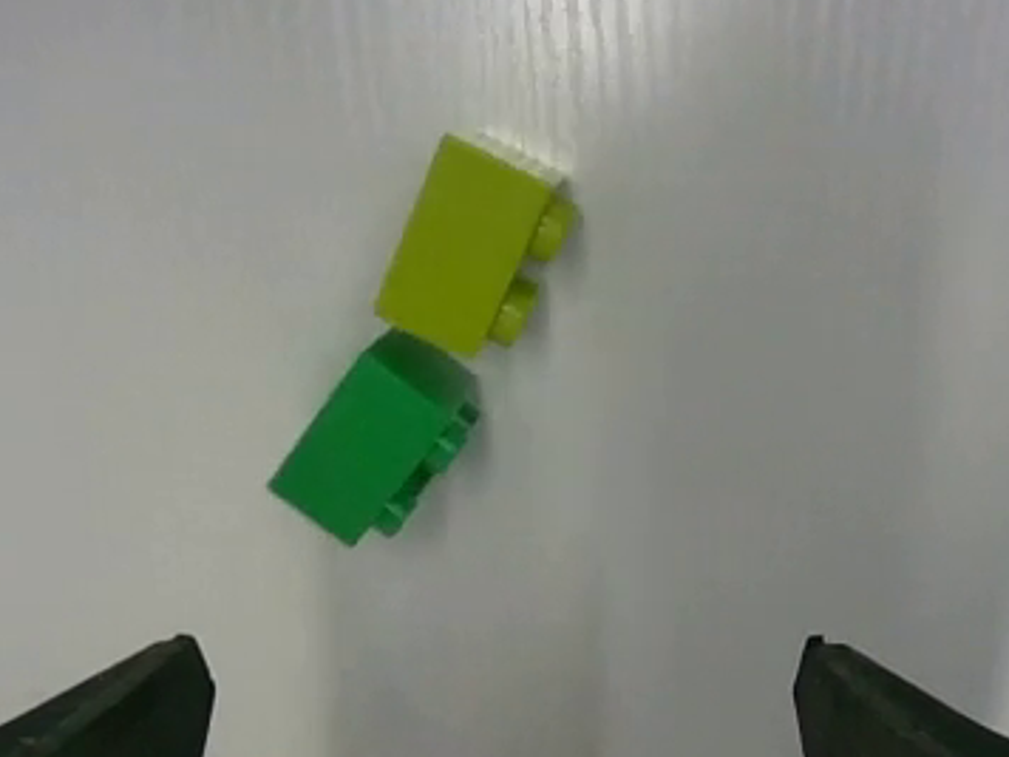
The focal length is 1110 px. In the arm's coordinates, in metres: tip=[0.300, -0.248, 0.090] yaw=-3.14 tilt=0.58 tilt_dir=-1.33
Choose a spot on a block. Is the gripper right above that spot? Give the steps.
Block: at (491, 214)
Where the gripper would land: (576, 504)
Gap right in the image ≈ -0.010 m
Gap up in the image ≈ 0.058 m
Image right, in the arm's axes = (cos(yaw), sin(yaw)) = (cos(-3.14), sin(-3.14)) = (-1.000, -0.002)
Image up, in the arm's axes = (-sin(yaw), cos(yaw)) = (0.002, -1.000)
Move = gap right × image right + gap up × image up = -0.010 × (-1.000, -0.002) + 0.058 × (0.002, -1.000) = (0.010, -0.058) m
Target = tip + move = (0.300, -0.248) + (0.010, -0.058) = (0.310, -0.306) m
Length of the move = √(0.010² + (-0.058)²) = 0.059 m
Lined up (within 0.02 m)? 0.059 ≥ 0.02, so no
